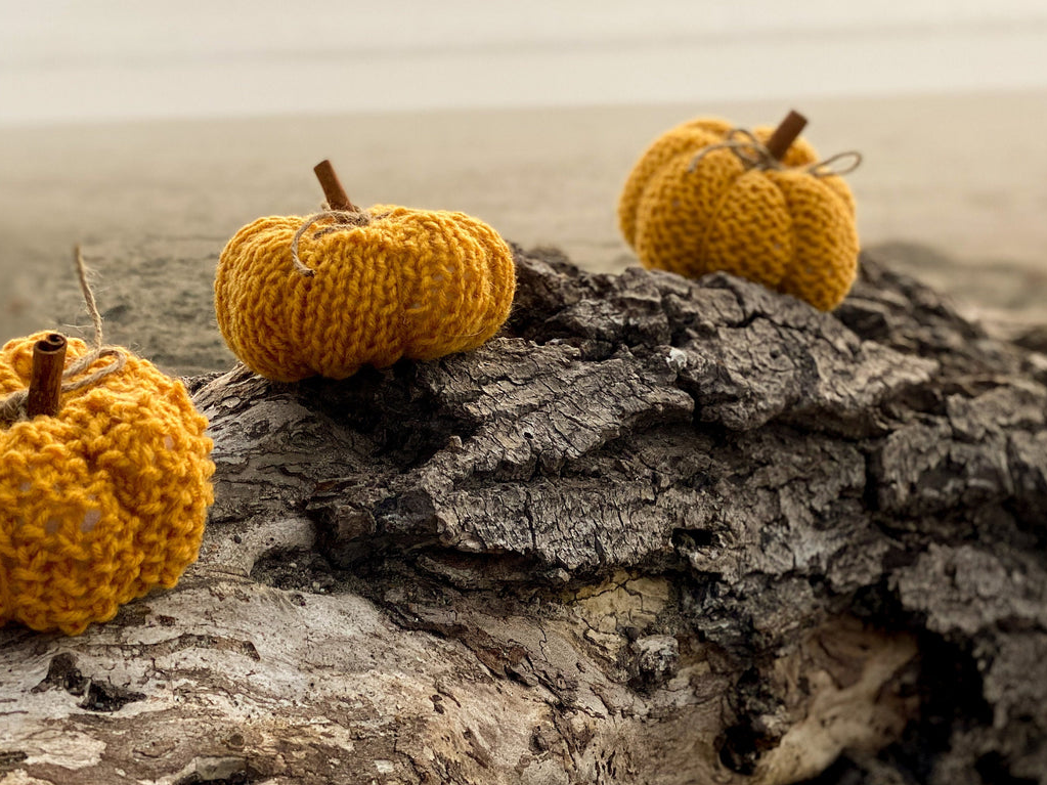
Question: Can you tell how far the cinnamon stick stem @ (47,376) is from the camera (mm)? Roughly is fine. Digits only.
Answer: 460

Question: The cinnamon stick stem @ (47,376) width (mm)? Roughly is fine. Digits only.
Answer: 8

